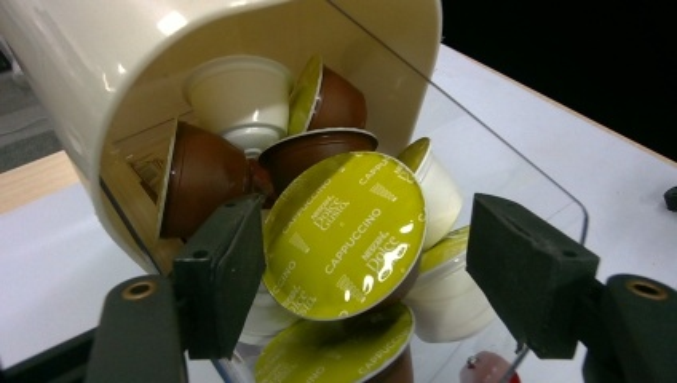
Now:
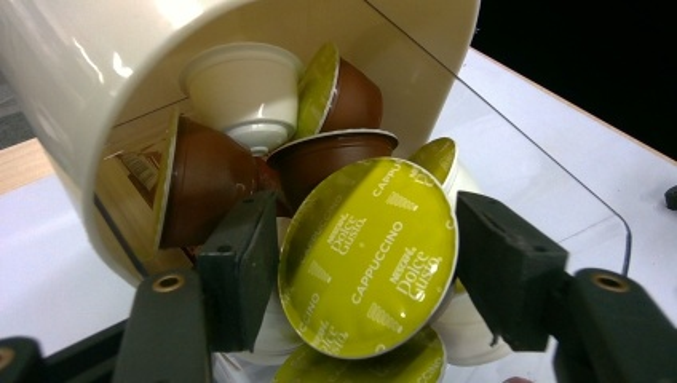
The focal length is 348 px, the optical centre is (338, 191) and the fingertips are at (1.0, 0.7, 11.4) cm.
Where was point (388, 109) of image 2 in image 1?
[373, 113]
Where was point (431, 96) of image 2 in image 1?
[411, 100]
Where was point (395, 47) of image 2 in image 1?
[375, 56]
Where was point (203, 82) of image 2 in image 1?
[203, 91]
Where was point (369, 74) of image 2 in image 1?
[354, 81]
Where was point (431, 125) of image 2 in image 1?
[412, 127]
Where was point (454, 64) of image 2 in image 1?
[427, 70]
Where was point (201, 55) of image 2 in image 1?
[201, 67]
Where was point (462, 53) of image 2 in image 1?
[432, 59]
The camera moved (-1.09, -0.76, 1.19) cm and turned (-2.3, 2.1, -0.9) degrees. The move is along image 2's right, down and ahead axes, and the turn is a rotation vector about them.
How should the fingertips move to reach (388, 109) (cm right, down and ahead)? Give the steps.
In image 1: (373, 113)
Lens distortion: small
With the camera's turn undone = (373, 113) rotated by (2.3, -2.1, 0.9) degrees = (362, 99)
Parallax in x = 362 - 388 = -26 px
Pixels from centre = 362 - 338 = 24 px
Depth = (focal length * move right - pixels from centre * move ahead) / parallax = (348 * (-1.09) - 24 * 1.19) / (-26) = (-379.32 - 28.56) / (-26) = -407.88 / (-26) = 15.7 cm
Right of the camera = (x - centre x) * depth / focal length = (388 - 338) * 15.7 / 348 = 2.3 cm
Down from the camera = (y - centre y) * depth / focal length = (109 - 191) * 15.7 / 348 = -3.7 cm
From the fingertips = (right, down, depth) - fingertips = (2.3, -3.7, 15.7) - (1.0, 0.7, 11.4) = (1.3, -4.4, 4.3) cm
Is that point where the fingertips would close? no
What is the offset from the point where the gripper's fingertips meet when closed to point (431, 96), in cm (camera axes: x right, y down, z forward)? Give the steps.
In image 1: (411, 100)
Lens distortion: small
With the camera's turn undone = (411, 100) rotated by (2.3, -2.1, 0.9) degrees = (400, 87)
Parallax in x = 400 - 431 = -31 px
Pixels from centre = 400 - 338 = 62 px
Depth = (focal length * move right - pixels from centre * move ahead) / parallax = (348 * (-1.09) - 62 * 1.19) / (-31) = (-379.32 - 73.78) / (-31) = -453.1 / (-31) = 14.6 cm
Right of the camera = (x - centre x) * depth / focal length = (431 - 338) * 14.6 / 348 = 3.9 cm
Down from the camera = (y - centre y) * depth / focal length = (96 - 191) * 14.6 / 348 = -4.0 cm
From the fingertips = (right, down, depth) - fingertips = (3.9, -4.0, 14.6) - (1.0, 0.7, 11.4) = (2.9, -4.7, 3.2) cm
Is that point where the fingertips would close? no
